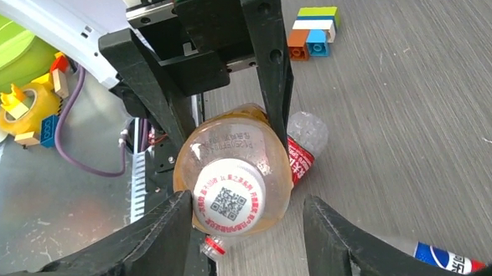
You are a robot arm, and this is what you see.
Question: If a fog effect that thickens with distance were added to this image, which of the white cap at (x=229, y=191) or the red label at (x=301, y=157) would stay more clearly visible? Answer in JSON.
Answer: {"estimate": "the white cap"}

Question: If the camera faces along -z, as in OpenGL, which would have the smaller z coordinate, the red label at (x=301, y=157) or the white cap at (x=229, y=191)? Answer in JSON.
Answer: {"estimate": "the red label"}

